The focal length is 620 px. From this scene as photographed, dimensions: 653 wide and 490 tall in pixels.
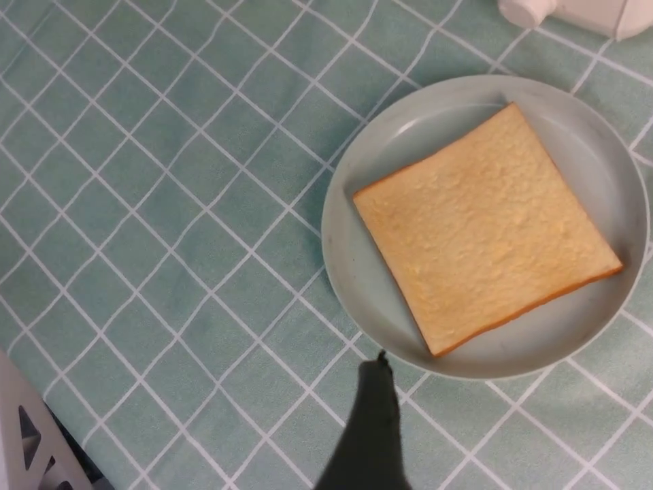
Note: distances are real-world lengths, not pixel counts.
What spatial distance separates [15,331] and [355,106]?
0.314 m

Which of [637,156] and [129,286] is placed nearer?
[637,156]

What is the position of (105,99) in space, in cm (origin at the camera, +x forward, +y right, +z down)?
(51.1, -18.4, -12.1)

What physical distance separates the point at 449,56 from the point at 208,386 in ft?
0.923

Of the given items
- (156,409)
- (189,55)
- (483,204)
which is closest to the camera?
(483,204)

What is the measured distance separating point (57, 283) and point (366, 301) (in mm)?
249

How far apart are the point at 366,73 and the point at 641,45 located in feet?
0.576

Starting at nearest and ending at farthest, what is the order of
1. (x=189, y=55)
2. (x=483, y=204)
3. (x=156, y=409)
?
(x=483, y=204) → (x=156, y=409) → (x=189, y=55)

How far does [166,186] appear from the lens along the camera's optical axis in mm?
472

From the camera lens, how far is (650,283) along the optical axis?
35.9 centimetres

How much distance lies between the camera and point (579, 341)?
13.95 inches

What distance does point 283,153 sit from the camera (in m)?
0.450

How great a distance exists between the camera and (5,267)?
495 millimetres

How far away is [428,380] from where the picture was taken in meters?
0.382

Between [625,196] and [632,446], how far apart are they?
0.463 ft

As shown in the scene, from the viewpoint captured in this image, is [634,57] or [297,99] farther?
[297,99]

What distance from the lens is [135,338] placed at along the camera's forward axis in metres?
0.446

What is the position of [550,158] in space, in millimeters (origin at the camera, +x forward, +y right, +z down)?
(389, 138, -54)

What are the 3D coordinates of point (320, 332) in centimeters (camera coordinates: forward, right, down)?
(40.9, -0.4, 5.8)

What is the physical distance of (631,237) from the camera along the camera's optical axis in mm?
361

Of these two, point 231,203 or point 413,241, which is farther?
point 231,203

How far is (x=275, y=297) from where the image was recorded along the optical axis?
16.68 inches

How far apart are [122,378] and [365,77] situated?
0.914ft
